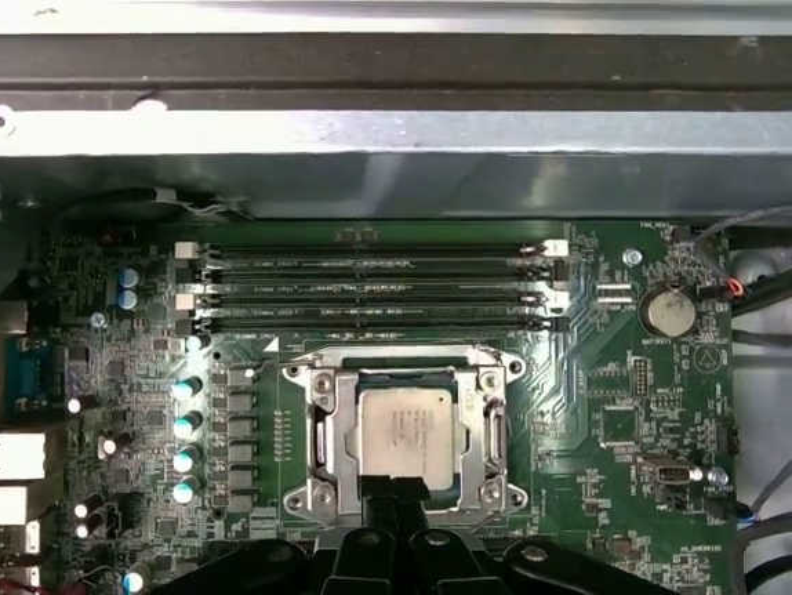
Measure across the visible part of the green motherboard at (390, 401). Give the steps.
True size ~ 29.9 cm
Edges: (22, 393), (731, 409)
Apparent size = sqrt((731 - 22)**2 + (409 - 393)**2) = 709 px
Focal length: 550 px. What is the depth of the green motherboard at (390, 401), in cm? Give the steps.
Distance = focal length * true size / apparent size = 550 * 29.9 / 709 = 23.2 cm
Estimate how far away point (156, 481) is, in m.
0.228
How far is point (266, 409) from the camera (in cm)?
22.9
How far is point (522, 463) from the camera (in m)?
0.231
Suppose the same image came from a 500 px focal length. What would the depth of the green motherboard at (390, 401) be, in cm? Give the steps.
Distance = focal length * true size / apparent size = 500 * 29.9 / 709 = 21.1 cm
